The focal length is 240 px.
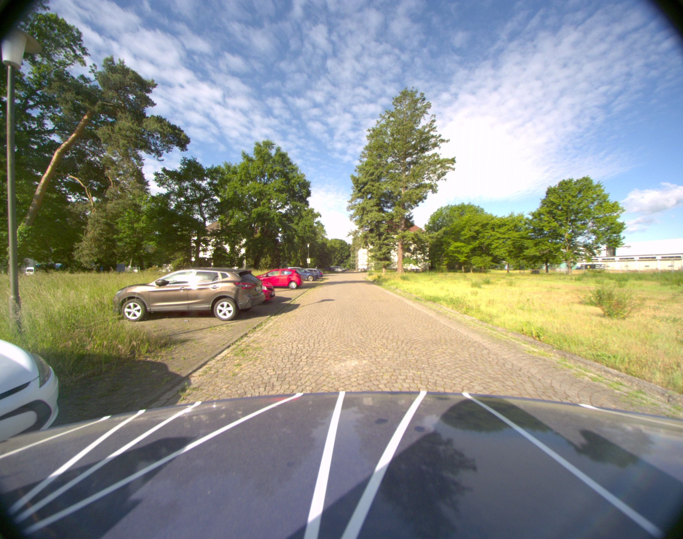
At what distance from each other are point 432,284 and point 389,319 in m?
13.6

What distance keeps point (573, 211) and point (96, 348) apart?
3761cm

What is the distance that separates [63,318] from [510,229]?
46.4 metres

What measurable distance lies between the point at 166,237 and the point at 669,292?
45597 millimetres

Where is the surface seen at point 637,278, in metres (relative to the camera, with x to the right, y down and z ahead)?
(24.20, 0.49, 19.67)

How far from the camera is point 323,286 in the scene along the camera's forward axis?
20.3 m

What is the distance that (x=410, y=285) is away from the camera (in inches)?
726

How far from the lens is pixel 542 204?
101ft

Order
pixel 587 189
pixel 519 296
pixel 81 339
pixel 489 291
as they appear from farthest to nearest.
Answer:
pixel 587 189
pixel 489 291
pixel 519 296
pixel 81 339

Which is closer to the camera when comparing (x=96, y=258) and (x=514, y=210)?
(x=96, y=258)

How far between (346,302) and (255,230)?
39.0 meters

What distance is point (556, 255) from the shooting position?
1145 inches

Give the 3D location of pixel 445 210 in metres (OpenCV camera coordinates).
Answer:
(27.10, -16.36, 63.52)

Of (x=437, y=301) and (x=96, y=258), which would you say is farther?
(x=96, y=258)

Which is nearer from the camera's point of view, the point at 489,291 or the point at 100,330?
the point at 100,330

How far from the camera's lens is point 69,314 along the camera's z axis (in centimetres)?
430

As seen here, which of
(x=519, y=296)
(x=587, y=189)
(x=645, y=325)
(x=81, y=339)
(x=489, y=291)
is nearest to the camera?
(x=81, y=339)

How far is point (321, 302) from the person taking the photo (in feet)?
36.5

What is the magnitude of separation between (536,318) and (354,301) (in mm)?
6834

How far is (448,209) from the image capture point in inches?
2437

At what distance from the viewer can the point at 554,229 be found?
87.5 feet

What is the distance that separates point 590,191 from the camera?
25777 millimetres

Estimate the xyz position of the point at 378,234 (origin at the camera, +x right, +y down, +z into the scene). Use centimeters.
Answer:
(597, -622, 3999)
